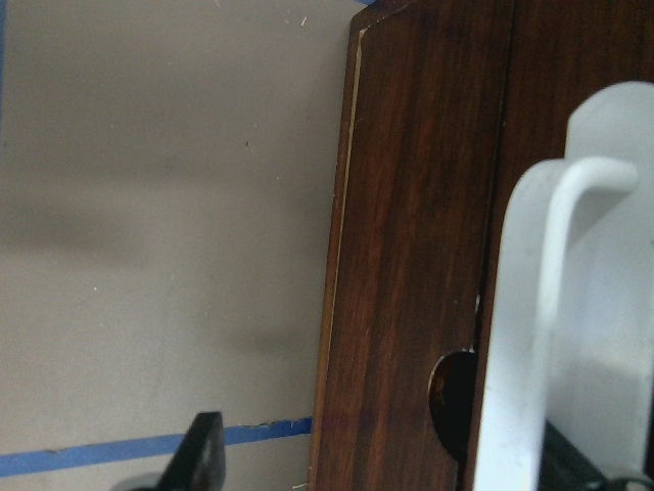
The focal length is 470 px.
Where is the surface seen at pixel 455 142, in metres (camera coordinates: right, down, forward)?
(0.047, -0.038, 0.182)

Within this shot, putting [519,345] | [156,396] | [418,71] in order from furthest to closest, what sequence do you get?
[156,396] → [418,71] → [519,345]

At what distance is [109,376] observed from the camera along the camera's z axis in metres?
0.220

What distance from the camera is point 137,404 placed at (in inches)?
8.96

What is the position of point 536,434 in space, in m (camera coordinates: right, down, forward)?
(0.045, 0.043, 0.105)

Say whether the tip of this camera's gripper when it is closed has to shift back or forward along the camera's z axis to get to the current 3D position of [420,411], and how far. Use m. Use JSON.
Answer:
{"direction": "forward", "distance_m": 0.030}

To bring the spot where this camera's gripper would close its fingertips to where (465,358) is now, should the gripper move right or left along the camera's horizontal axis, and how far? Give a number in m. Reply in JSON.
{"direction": "right", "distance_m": 0.037}

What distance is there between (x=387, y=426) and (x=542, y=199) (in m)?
0.139

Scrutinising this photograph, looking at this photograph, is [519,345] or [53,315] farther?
[53,315]

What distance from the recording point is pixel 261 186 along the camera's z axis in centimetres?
24.6

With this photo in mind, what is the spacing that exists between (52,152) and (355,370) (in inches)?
6.63

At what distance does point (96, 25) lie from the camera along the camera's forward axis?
0.668 ft

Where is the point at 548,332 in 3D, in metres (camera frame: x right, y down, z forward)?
(0.047, 0.020, 0.103)

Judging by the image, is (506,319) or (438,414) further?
(438,414)

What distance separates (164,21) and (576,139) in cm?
18.4

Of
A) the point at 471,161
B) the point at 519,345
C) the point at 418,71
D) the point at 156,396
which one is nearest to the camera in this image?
the point at 519,345

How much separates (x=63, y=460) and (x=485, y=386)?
0.200m

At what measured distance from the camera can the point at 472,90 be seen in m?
0.176

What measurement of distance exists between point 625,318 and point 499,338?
1.29 inches

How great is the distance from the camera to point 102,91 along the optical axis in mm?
207

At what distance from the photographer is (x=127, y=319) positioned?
22.1 cm

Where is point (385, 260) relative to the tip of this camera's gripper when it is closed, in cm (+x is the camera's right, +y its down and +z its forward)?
(1.3, -5.2, 5.7)

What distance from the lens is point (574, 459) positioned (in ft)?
0.371

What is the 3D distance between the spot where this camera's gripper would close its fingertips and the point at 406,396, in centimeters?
4.3

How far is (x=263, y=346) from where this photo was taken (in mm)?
256

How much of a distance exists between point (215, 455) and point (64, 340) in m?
0.118

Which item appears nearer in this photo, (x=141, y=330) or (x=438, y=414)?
(x=438, y=414)
